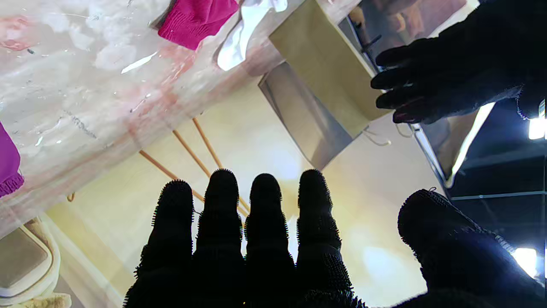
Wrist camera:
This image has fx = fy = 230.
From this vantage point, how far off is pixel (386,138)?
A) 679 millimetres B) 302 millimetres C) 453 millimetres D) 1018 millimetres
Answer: D)
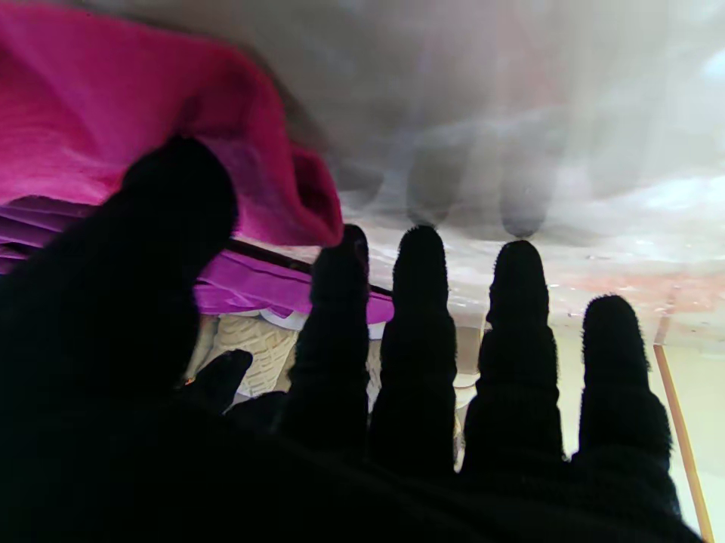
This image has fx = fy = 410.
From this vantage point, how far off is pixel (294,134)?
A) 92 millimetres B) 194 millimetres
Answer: A)
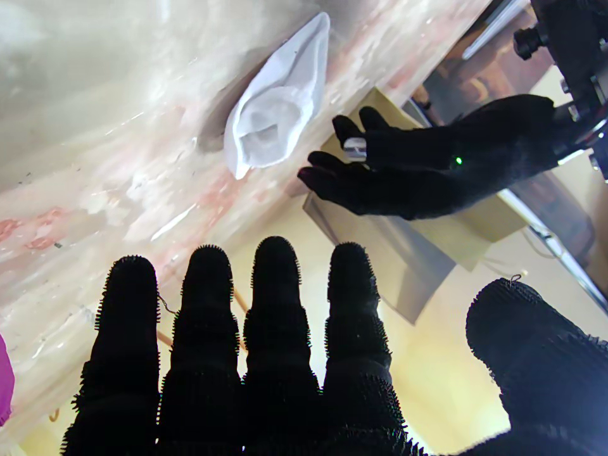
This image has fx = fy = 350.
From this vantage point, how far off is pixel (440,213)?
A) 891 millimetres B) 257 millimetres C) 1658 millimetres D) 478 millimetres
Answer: B)
